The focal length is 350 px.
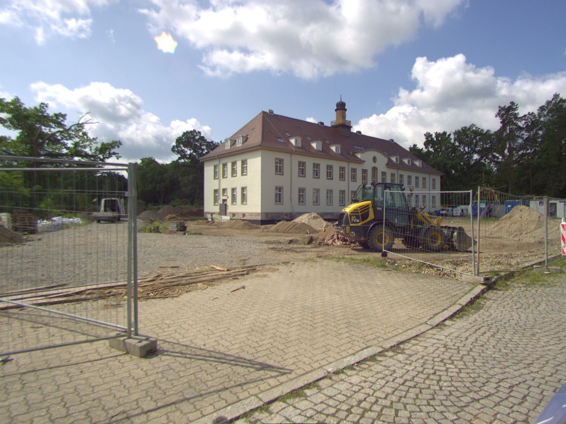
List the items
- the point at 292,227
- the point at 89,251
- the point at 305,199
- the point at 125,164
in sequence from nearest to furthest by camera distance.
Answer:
1. the point at 125,164
2. the point at 89,251
3. the point at 292,227
4. the point at 305,199

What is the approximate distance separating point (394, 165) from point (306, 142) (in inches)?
815

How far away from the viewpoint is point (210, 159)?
5653 cm

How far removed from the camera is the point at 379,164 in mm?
62805

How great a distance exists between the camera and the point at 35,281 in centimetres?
723

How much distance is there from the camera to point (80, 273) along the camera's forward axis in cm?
799

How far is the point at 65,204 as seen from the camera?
6386cm

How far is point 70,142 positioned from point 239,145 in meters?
23.4

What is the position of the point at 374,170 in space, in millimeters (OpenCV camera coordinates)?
(16580, -7266, 62532)

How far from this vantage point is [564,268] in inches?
373

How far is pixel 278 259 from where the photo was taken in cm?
1009

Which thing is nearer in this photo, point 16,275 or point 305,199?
point 16,275

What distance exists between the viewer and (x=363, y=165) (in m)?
60.0

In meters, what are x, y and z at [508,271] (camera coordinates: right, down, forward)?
(5.35, 1.36, 8.15)

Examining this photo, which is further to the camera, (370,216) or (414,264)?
(370,216)

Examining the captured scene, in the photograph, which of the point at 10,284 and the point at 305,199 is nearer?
the point at 10,284

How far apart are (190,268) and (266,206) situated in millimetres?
38254

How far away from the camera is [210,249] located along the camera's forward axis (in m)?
12.3

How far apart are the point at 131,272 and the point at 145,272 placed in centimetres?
33

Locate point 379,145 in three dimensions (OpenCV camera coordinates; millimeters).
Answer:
(19930, -13238, 71670)

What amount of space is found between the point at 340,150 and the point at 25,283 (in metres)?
53.7

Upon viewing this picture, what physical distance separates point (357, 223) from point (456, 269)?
461cm

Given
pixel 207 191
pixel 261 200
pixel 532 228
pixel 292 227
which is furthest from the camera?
pixel 207 191
